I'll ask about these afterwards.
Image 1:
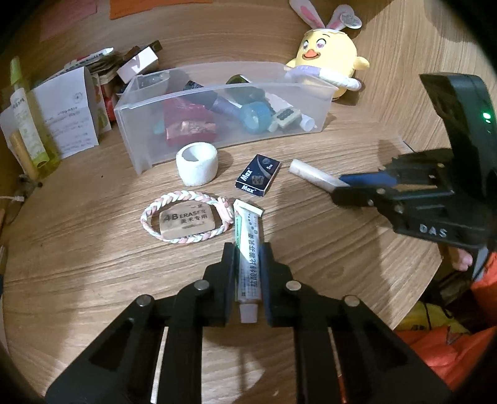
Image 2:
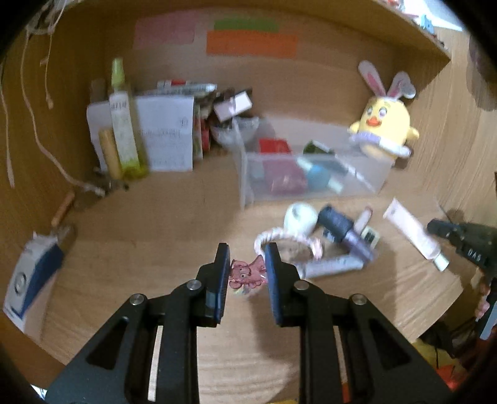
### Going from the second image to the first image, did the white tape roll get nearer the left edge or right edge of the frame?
left edge

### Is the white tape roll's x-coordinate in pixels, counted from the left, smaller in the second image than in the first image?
no

